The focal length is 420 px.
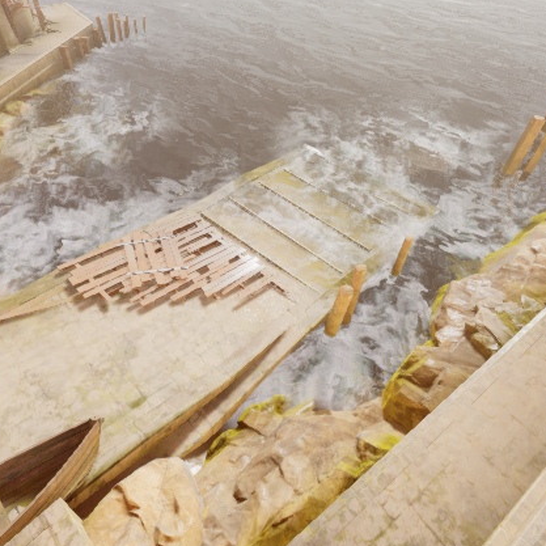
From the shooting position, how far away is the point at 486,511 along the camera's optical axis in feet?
24.8

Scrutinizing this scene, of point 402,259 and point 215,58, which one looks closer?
point 402,259

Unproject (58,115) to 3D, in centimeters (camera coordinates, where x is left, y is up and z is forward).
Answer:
(1249, 913, 2267)

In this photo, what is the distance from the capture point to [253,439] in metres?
10.4

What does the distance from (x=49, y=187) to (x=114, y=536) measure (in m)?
14.7

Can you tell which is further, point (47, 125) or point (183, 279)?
point (47, 125)

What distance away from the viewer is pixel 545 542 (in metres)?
6.18

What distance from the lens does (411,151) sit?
2069 centimetres

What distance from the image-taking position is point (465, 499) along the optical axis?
763cm

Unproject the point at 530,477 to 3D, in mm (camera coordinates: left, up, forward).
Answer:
(-4353, -3387, 7923)

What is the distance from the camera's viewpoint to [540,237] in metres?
15.2

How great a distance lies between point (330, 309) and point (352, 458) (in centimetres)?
464

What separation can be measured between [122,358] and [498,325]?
9.69 meters

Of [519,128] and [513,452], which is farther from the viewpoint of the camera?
[519,128]

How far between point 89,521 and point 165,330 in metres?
4.73

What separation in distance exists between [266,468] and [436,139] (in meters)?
19.5

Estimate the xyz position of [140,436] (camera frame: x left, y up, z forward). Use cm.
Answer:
(288, -345, 946)

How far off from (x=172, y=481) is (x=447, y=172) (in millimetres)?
17059

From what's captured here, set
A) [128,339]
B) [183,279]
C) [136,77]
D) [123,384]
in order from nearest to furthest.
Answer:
1. [123,384]
2. [128,339]
3. [183,279]
4. [136,77]

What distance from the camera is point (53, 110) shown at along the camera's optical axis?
75.7ft

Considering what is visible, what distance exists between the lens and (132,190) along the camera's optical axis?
1819cm

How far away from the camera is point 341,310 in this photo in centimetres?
1166

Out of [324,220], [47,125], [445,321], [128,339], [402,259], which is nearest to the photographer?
[128,339]
